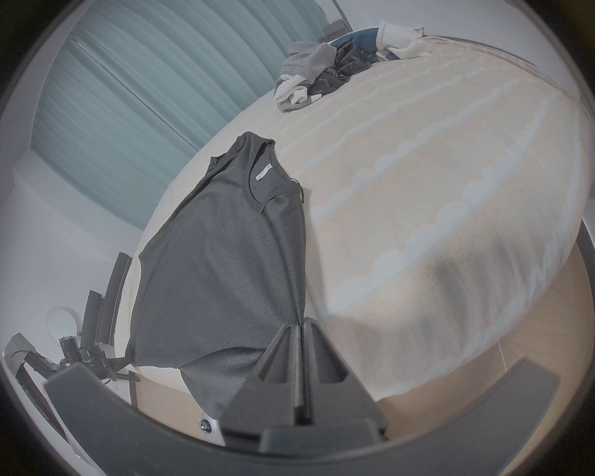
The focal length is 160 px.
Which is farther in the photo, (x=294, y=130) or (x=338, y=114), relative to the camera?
(x=294, y=130)

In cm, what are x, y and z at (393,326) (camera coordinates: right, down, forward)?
(5.6, 5.1, 7.7)

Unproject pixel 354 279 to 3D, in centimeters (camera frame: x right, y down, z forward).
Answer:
(3.8, 2.8, 10.2)

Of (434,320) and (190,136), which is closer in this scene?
(434,320)

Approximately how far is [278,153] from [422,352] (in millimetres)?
291

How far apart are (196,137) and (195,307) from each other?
1.717 metres

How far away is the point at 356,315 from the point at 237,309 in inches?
3.81

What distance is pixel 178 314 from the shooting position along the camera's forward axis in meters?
0.169

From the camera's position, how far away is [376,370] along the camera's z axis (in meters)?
0.071

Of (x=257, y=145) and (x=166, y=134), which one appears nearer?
(x=257, y=145)

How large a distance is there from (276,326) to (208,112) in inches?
67.66

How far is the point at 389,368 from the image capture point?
68 mm

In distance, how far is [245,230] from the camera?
170 mm

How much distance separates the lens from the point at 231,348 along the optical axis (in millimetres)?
112

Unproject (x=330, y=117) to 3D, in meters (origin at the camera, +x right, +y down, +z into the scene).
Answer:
(0.055, -0.197, 0.223)

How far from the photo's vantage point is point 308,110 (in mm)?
285

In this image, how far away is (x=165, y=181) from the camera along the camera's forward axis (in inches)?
57.79

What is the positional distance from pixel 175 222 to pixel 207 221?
200 millimetres

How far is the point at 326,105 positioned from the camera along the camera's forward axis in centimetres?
25.7

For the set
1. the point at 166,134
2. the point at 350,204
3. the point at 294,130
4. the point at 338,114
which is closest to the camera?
the point at 350,204

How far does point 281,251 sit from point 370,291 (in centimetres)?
7.1

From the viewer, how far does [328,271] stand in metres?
0.115

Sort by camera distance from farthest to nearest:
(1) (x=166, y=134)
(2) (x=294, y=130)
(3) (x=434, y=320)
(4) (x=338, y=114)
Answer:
(1) (x=166, y=134) > (2) (x=294, y=130) > (4) (x=338, y=114) > (3) (x=434, y=320)
